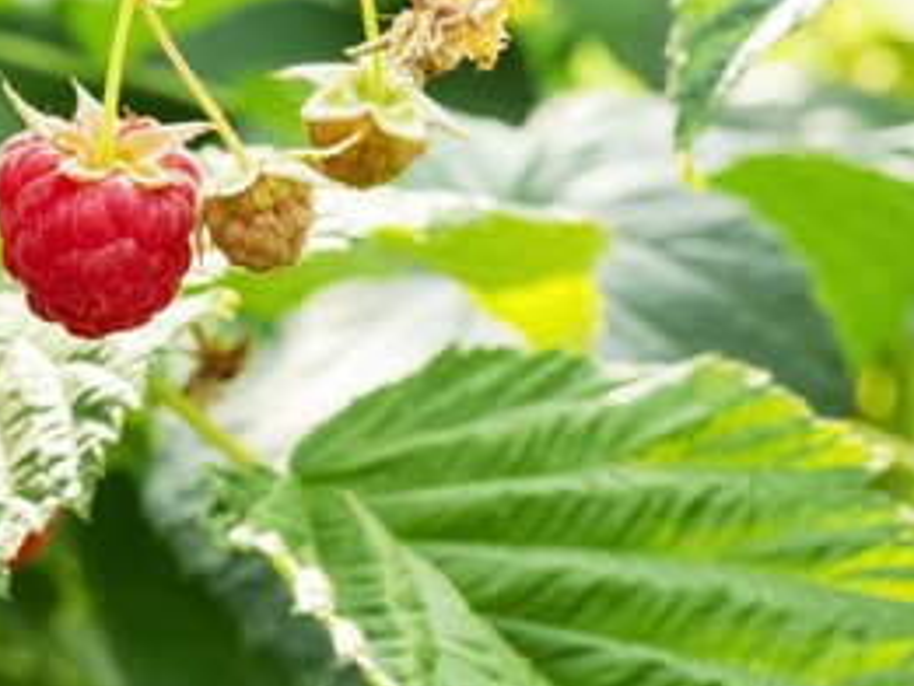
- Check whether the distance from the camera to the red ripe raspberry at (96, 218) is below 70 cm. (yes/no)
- Yes
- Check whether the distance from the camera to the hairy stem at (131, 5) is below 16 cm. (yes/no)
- No
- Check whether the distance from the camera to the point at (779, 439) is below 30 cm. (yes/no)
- No
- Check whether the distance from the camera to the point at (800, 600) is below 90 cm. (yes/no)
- Yes
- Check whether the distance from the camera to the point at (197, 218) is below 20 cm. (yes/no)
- No
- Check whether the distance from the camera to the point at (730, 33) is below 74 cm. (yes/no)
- Yes
